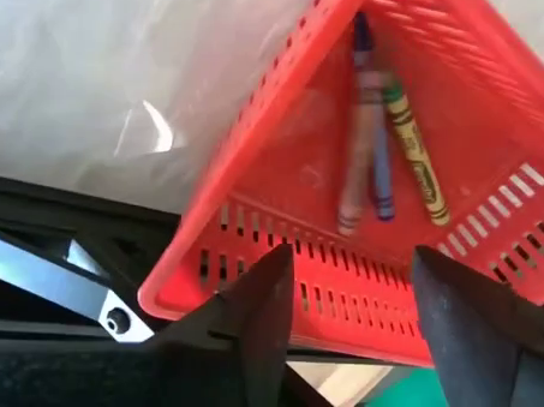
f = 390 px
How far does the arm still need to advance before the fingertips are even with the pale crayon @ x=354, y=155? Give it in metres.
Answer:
~0.066 m.
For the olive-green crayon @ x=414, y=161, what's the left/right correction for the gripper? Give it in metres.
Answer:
Right by 0.033 m.
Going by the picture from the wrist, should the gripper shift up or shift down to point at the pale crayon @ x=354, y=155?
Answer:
Up.
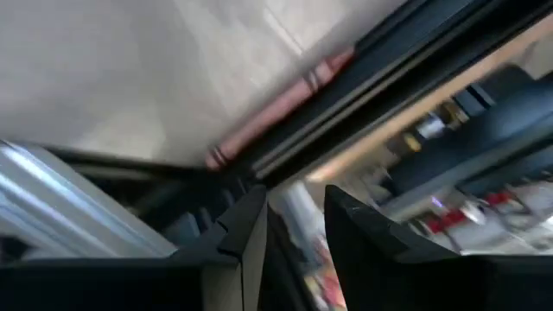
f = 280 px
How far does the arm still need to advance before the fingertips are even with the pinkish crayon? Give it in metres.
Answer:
~0.041 m.
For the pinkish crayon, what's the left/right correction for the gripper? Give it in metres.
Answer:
Left by 0.008 m.
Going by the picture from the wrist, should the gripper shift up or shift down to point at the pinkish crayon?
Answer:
Up.
